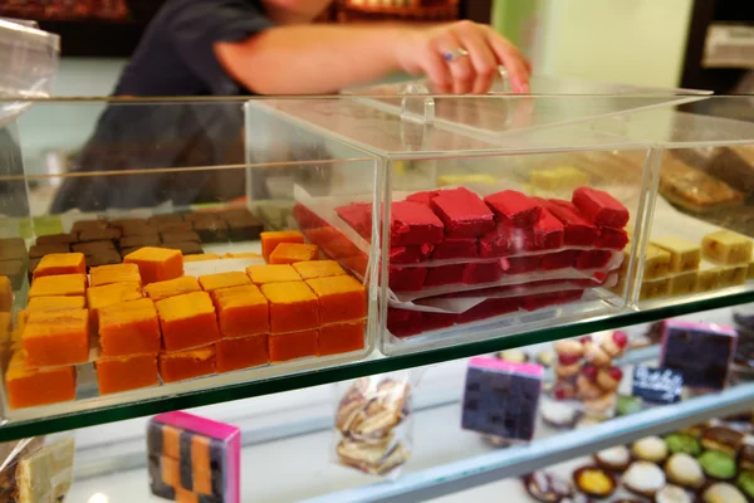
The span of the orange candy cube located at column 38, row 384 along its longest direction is 0.03 meters.
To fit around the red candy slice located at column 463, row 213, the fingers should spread 0.03 meters.
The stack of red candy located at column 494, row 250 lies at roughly 0.46 meters from the camera.
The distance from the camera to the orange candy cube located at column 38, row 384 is 0.38 meters.
